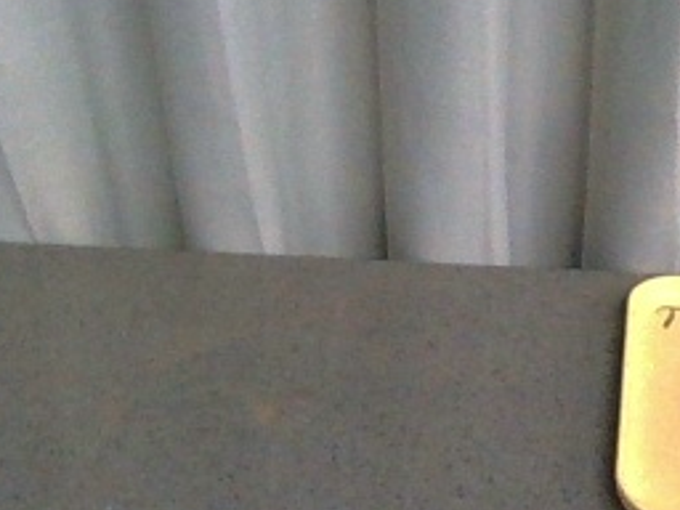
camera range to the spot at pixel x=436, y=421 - 536 millimetres
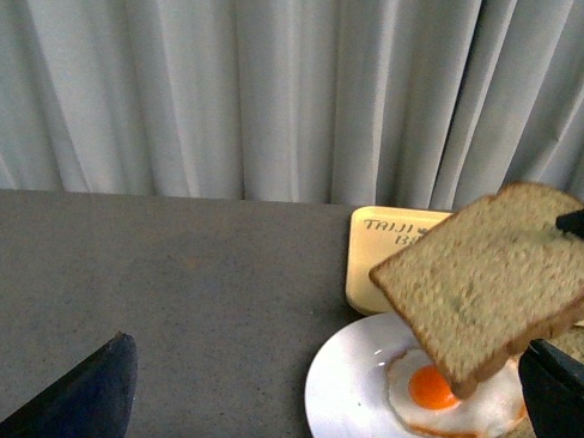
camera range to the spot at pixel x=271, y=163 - 659 millimetres
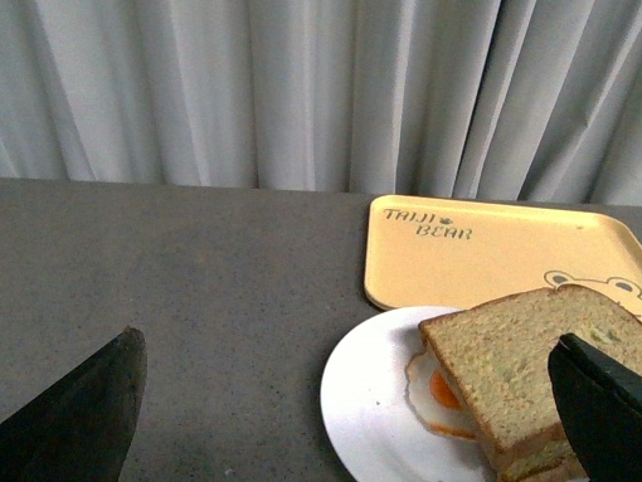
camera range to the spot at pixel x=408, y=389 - 396 millimetres
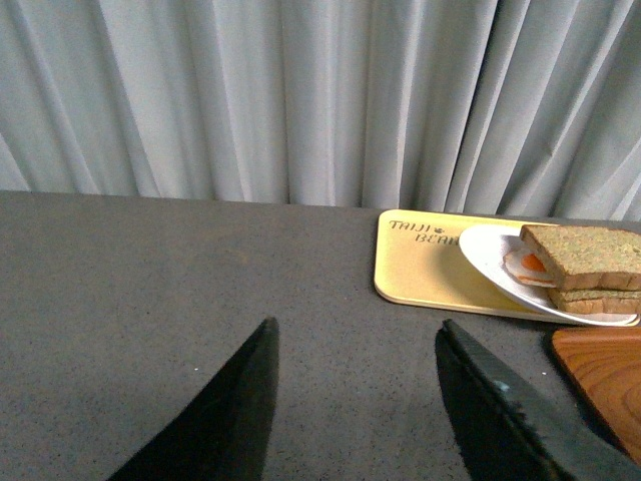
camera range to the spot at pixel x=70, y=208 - 701 millimetres
